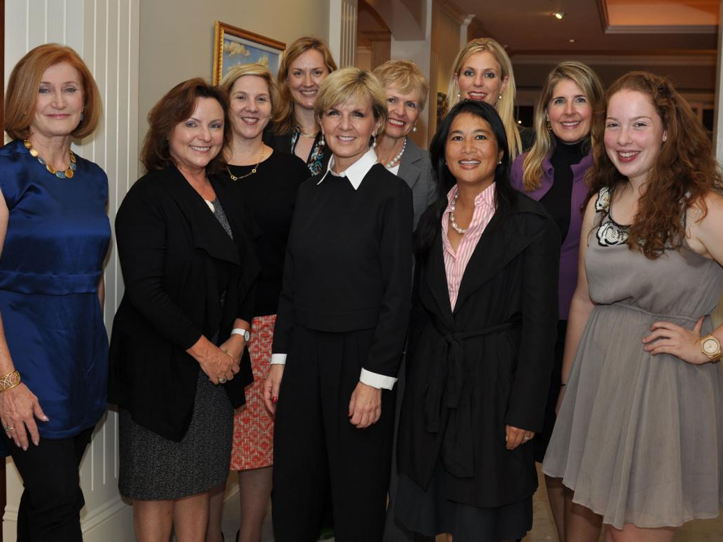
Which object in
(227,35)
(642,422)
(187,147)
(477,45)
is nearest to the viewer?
(642,422)

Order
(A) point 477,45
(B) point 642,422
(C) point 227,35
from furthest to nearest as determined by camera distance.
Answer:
(C) point 227,35 > (A) point 477,45 > (B) point 642,422

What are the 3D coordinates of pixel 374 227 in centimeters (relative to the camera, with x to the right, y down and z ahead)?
(4, -14, 245)

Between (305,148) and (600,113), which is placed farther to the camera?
(305,148)

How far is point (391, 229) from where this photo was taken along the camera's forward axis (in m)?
2.43

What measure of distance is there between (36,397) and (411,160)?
1620 mm

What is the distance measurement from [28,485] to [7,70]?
143 centimetres

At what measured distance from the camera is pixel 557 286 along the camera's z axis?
2.32 m

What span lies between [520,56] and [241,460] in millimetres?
12499

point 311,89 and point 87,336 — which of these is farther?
point 311,89

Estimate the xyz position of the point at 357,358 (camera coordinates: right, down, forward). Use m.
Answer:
(-0.01, 0.29, 2.49)

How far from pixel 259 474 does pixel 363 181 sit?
1389 millimetres

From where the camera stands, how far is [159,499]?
258 cm

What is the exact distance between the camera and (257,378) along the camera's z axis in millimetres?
3103

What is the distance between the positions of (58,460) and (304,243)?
1.02 meters

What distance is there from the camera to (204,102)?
8.63ft

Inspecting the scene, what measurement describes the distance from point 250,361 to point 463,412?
95cm

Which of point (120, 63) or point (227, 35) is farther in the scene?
point (227, 35)

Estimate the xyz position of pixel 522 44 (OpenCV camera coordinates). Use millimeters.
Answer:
(2756, -3861, 12877)

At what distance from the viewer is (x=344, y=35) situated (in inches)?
216

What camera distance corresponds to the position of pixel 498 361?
2.30 m

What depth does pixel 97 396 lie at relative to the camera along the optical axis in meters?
2.47

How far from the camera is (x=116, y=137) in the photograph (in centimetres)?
294
